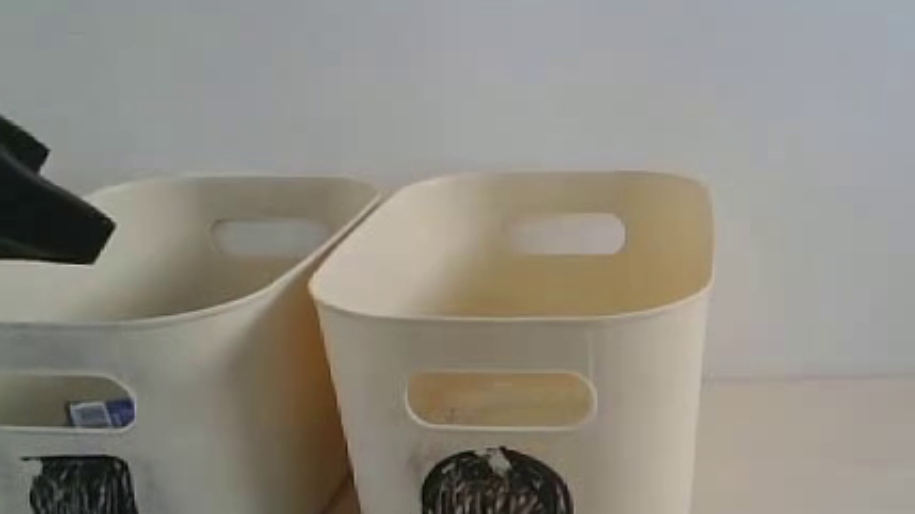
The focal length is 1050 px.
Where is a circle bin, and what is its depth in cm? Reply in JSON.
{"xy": [498, 261], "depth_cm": 65.0}
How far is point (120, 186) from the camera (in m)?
0.627
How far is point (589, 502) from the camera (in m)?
0.457
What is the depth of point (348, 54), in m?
0.608
